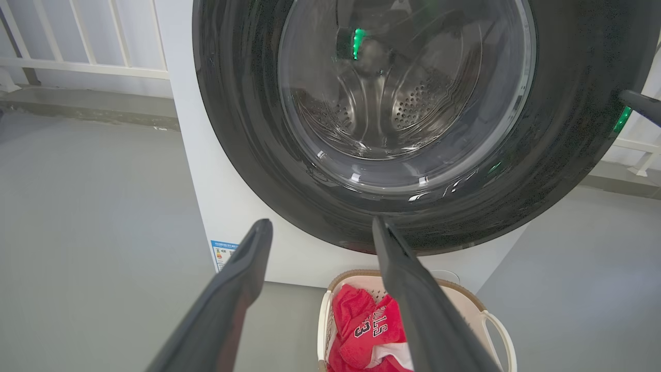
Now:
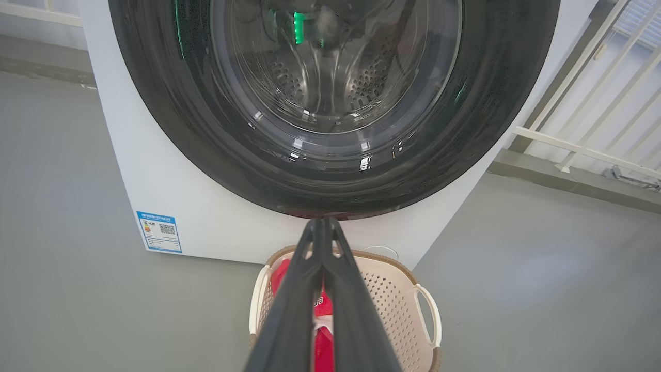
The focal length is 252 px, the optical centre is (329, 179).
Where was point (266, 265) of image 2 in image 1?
[328, 290]
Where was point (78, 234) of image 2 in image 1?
[159, 260]
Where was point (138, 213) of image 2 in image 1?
[212, 241]
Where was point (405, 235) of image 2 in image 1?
[466, 258]
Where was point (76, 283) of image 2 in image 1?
[160, 306]
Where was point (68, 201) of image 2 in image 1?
[150, 231]
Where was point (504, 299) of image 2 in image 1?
[583, 326]
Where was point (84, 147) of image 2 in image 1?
[160, 182]
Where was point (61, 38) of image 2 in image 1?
[136, 88]
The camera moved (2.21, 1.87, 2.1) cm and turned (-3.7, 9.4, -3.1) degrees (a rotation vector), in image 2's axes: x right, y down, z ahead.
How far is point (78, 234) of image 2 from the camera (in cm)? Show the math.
In image 1: (159, 260)
Lens distortion: too large to triangulate
Depth ≈ 49.2 cm
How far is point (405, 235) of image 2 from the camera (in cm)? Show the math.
In image 1: (466, 258)
Lens distortion: small
Corrected for the turn = (466, 258) rotated by (3.7, -9.4, 3.1) degrees = (411, 241)
Shift in x = 411 − 405 = 6 px, too small to triangulate
Depth ≈ 49.0 cm
